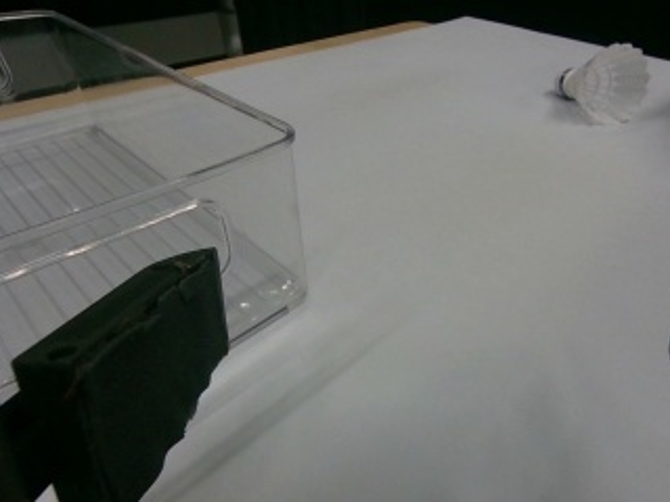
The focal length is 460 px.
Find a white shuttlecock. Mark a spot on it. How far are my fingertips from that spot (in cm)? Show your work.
Where the fingertips would meet: at (445, 281), depth ≈ 11.4 cm
White shuttlecock: at (604, 84), depth ≈ 38.2 cm
Forward = object depth - fingertip depth = 38.2 - 11.4 = 26.8 cm
Right of the fingertips ≈ 15.7 cm
Down from the fingertips ≈ -14.8 cm
Total distance = √(forward² + right² + down²) = √(26.8² + 15.7² + (-14.8)²) = 34.4 cm
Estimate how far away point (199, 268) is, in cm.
7.9
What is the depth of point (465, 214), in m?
0.265
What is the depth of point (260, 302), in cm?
18.7
